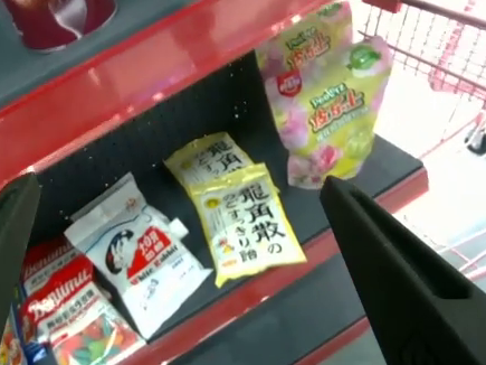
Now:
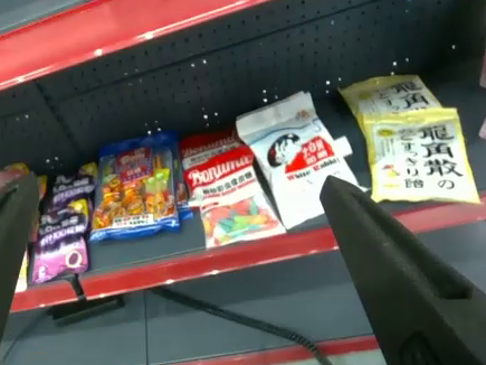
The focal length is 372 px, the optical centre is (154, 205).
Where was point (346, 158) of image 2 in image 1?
[184, 240]
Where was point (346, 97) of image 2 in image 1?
[171, 168]
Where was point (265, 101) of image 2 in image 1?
[91, 194]
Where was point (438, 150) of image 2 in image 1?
[260, 212]
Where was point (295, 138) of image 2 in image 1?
[129, 234]
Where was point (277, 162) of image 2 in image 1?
[117, 268]
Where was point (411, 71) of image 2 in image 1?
[220, 128]
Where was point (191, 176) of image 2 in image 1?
[31, 308]
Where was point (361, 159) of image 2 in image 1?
[199, 235]
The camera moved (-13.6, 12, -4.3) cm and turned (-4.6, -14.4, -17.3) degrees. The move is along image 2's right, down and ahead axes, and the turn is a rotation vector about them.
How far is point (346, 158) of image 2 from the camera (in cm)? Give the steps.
Same point in image 1: (184, 240)
Lens distortion: small
Corrected for the turn = (184, 240) rotated by (4.6, 14.4, 17.3) degrees = (272, 233)
Parallax in y = 233 - 158 = 75 px
Pixels from centre = 233 - 205 = 28 px
Depth = (focal length * move down - pixels from centre * move ahead) / parallax = (372 * 12 - 28 * (-4.3)) / 75 = (4464 - (-120.4)) / 75 = 4584.4 / 75 = 61.1 cm
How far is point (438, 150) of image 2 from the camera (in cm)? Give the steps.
Same point in image 1: (260, 212)
Lens distortion: small
Corrected for the turn = (260, 212) rotated by (4.6, 14.4, 17.3) degrees = (366, 231)
Parallax in y = 231 - 150 = 81 px
Pixels from centre = 231 - 205 = 26 px
Depth = (focal length * move down - pixels from centre * move ahead) / parallax = (372 * 12 - 26 * (-4.3)) / 81 = (4464 - (-111.8)) / 81 = 4575.8 / 81 = 56.5 cm
